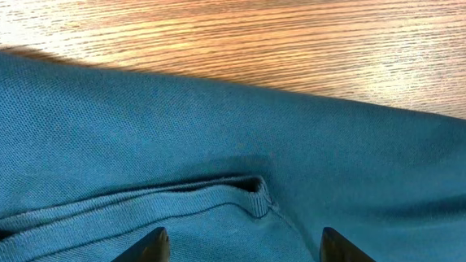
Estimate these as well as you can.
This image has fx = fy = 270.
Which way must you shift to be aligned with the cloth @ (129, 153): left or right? Left
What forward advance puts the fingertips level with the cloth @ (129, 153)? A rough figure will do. About 5 centimeters
